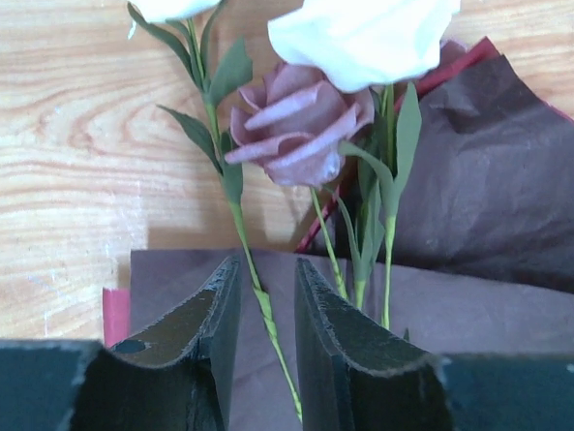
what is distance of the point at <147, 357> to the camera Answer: 6.5 centimetres
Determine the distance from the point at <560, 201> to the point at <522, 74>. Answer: 6.0 centimetres
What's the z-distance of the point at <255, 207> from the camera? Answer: 17.7 centimetres
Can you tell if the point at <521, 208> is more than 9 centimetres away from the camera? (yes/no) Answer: yes
